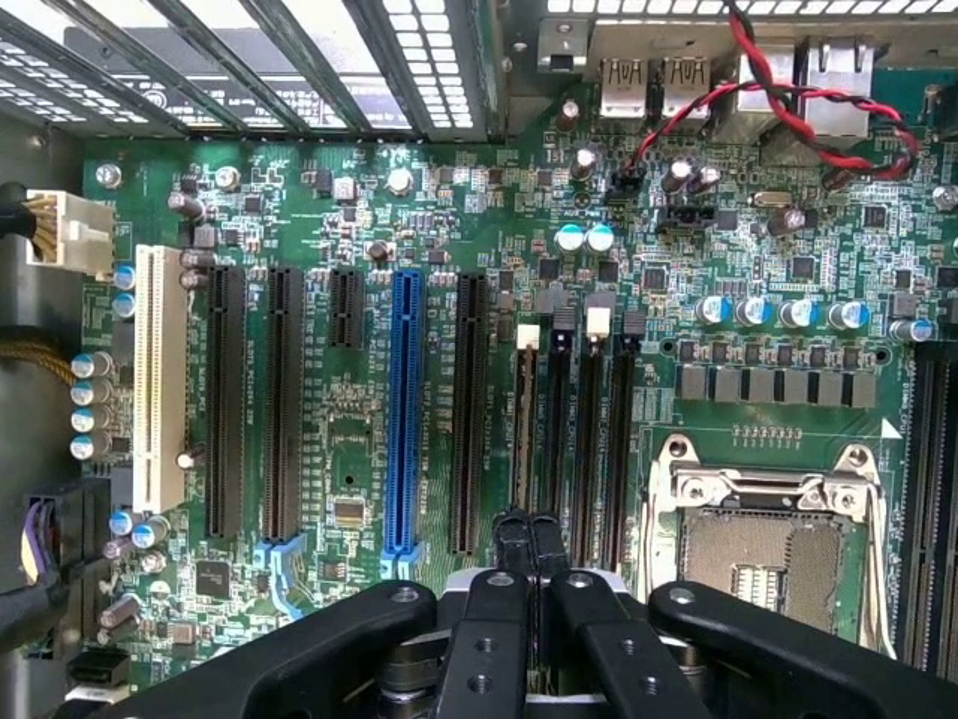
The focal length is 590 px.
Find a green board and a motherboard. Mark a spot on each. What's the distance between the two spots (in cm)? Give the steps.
Green board: at (490, 205), depth: about 19.0 cm
Motherboard: at (377, 345), depth: about 19.5 cm
Difference in the image plane: about 5.8 cm
Depth difference = 19.5 - 19.0 = 0.5 cm
Total distance = sqrt(difference in the image plane^2 + depth difference^2) = sqrt(5.8^2 + 0.5^2) = 5.8 cm
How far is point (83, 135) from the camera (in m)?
0.196
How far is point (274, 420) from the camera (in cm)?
19.0
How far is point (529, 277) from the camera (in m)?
0.190
